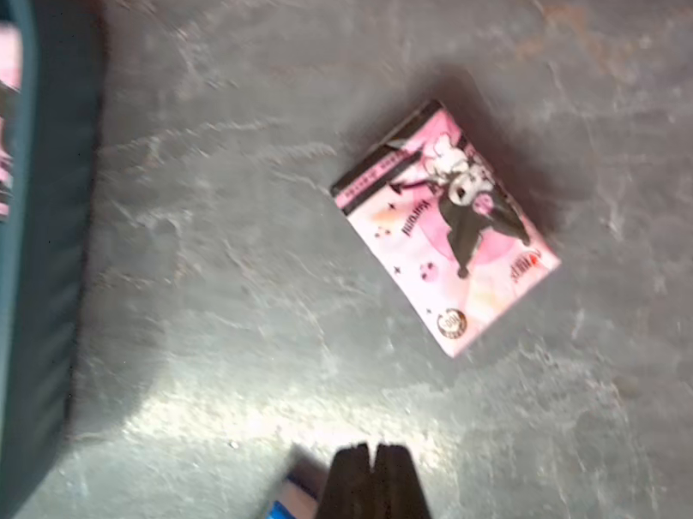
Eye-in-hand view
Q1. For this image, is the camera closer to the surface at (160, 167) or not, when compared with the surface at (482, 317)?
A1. No

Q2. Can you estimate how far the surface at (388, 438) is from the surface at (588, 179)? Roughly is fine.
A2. 133 millimeters

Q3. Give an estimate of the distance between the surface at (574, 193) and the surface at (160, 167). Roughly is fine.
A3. 173 millimeters

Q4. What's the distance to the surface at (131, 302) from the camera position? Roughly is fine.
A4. 264 millimeters

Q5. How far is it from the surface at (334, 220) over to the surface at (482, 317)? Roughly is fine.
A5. 71 millimeters

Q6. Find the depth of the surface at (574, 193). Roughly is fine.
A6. 231 millimeters

